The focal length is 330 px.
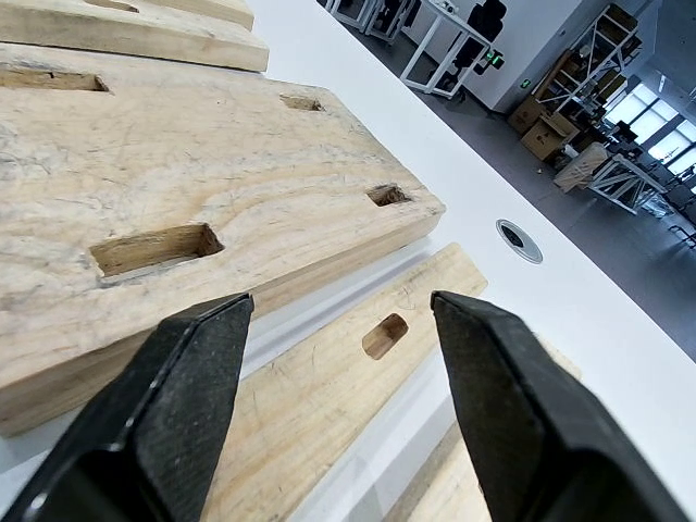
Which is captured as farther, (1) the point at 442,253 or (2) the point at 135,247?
(1) the point at 442,253

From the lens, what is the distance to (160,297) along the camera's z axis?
9.4cm

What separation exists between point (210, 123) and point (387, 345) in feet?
0.427

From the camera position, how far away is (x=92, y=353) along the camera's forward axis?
0.260ft

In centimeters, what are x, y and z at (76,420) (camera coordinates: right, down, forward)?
(-4.3, 2.2, 5.3)

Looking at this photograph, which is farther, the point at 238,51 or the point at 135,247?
the point at 238,51

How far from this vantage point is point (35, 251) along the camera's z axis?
86 millimetres

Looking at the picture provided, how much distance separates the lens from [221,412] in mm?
83

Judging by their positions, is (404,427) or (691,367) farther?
(691,367)

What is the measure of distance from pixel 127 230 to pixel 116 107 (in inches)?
2.65

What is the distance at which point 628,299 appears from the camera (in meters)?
0.375

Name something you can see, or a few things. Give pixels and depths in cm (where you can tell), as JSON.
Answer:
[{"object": "wooden leg", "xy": [317, 397], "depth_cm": 10.9}, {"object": "white table", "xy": [620, 338]}, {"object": "slotted seat board", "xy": [197, 175], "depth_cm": 13.0}]

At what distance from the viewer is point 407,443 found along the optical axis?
133 mm

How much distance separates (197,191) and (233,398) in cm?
7.8

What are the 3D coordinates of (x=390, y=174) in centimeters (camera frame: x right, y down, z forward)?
(3.1, -7.1, 21.7)

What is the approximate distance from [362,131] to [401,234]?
0.094m

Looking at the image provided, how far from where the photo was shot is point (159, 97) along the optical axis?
149 millimetres

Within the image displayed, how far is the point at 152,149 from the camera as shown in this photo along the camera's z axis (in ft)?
0.420
